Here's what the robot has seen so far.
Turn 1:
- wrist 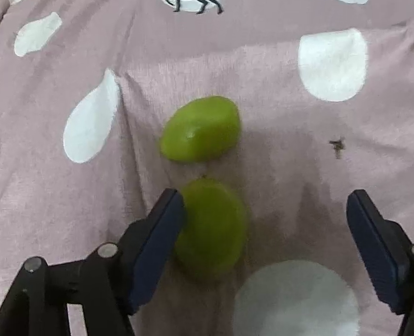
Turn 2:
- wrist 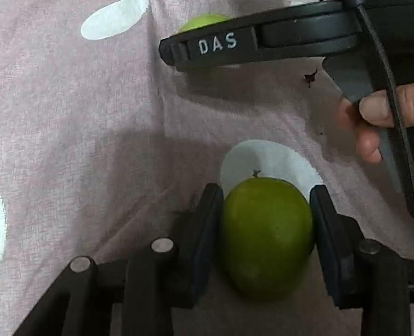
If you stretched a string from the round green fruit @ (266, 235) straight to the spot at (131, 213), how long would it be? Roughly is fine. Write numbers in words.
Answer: Six centimetres.
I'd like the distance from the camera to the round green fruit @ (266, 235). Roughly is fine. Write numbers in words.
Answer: Nine centimetres.
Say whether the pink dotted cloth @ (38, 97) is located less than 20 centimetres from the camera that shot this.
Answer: Yes.
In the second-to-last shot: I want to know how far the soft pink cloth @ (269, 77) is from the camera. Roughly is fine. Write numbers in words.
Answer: Nineteen centimetres.
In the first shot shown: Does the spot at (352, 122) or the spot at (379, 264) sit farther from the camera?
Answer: The spot at (352, 122).
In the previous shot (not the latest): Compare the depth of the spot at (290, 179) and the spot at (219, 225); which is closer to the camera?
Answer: The spot at (219, 225).
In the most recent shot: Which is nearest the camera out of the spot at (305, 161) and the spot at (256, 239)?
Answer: The spot at (256, 239).
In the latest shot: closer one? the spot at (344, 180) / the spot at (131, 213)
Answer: The spot at (131, 213).
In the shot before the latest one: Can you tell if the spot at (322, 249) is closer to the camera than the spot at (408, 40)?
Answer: Yes.
